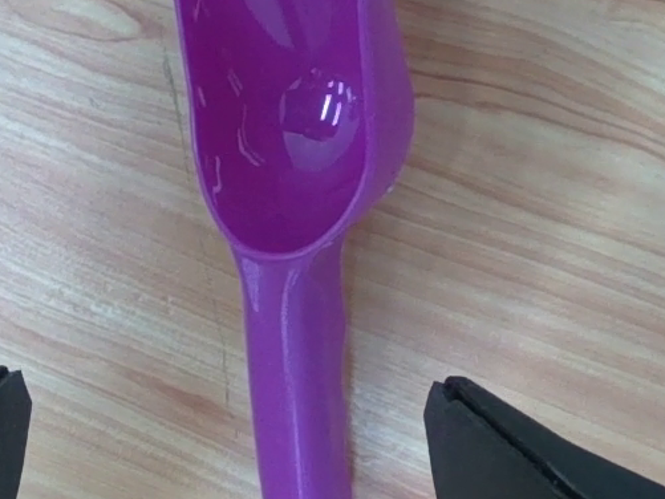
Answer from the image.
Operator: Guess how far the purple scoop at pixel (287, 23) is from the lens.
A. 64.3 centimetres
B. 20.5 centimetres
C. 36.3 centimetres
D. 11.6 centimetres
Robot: B
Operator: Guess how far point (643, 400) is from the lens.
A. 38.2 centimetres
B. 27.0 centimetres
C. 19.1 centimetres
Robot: B
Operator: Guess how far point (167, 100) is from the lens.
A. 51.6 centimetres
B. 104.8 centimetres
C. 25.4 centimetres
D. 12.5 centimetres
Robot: C
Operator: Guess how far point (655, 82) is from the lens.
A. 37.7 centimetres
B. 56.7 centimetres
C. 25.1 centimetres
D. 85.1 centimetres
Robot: C
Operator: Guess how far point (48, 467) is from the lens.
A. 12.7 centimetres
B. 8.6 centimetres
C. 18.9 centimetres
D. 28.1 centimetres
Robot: D
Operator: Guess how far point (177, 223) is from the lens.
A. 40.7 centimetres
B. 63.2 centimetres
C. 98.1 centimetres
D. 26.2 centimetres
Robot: D
